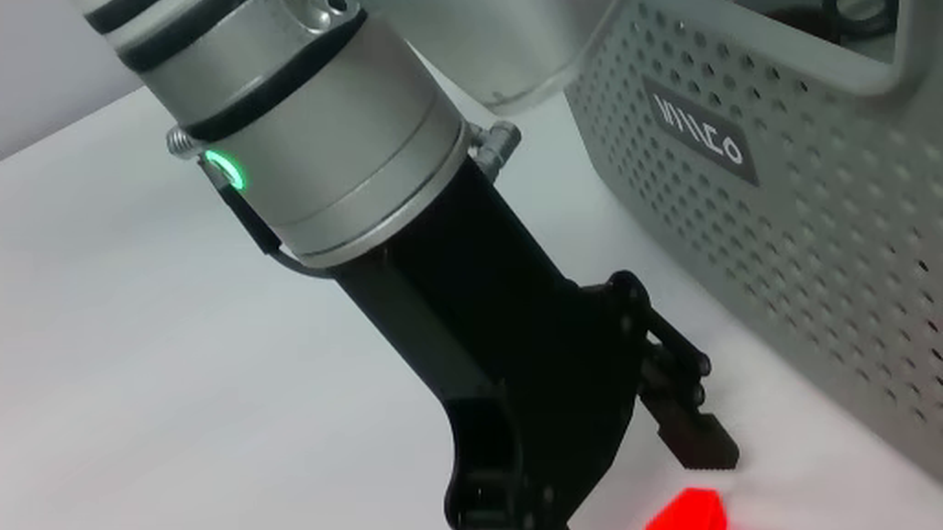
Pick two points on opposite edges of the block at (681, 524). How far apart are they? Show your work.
True span ≈ 2.5 cm
Endpoints: (646, 524), (727, 524)
Span in the image = 727 - 646 = 81 px
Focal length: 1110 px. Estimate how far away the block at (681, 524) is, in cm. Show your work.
Distance from the camera = focal length · true span / span in the image = 1110 · 2.5 / 81 = 34.3 cm
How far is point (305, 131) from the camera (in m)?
0.255
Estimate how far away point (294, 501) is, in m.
0.426
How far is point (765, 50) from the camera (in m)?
0.269
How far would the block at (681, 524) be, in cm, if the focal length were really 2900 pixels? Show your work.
Distance from the camera = focal length · true span / span in the image = 2900 · 2.5 / 81 = 89.5 cm
